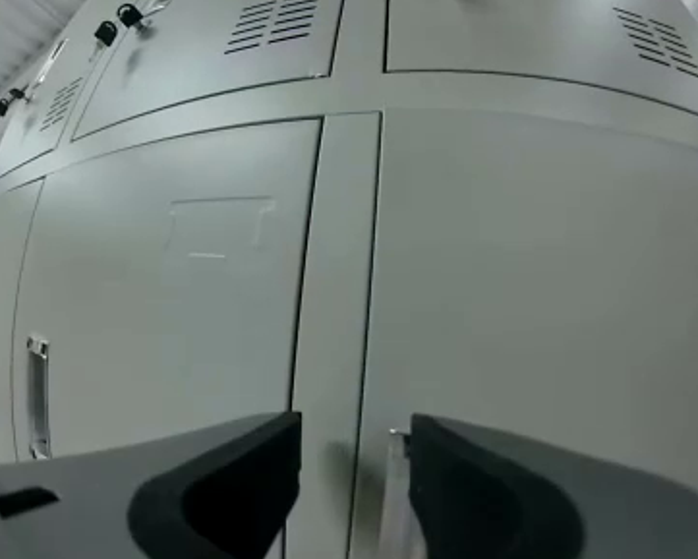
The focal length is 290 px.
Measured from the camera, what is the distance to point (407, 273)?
0.122 metres

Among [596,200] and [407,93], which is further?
[407,93]

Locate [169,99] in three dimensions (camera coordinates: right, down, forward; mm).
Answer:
(-132, -131, 173)

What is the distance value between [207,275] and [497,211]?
0.142 metres

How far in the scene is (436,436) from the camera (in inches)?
3.08

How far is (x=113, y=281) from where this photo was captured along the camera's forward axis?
15.4 cm

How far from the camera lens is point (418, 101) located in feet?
0.441

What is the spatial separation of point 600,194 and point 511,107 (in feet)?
0.204

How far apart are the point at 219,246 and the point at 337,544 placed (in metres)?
0.155

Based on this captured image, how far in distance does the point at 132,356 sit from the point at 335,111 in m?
0.178

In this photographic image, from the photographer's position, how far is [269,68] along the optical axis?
0.519 feet

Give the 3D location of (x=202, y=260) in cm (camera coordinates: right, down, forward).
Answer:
(-7.6, -1.0, 14.2)

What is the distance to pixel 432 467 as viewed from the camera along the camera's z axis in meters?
0.078

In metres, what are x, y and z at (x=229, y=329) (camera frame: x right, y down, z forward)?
(-0.057, 0.024, 0.133)

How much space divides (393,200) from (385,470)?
0.386 feet

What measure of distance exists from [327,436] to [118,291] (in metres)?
0.148

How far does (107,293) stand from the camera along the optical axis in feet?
0.505

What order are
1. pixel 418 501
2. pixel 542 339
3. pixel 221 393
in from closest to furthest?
pixel 418 501 → pixel 542 339 → pixel 221 393

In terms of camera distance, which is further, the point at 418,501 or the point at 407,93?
the point at 407,93

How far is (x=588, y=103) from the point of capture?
0.382ft

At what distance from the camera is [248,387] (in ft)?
0.416

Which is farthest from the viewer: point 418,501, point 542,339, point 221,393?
point 221,393

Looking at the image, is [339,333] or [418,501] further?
[339,333]
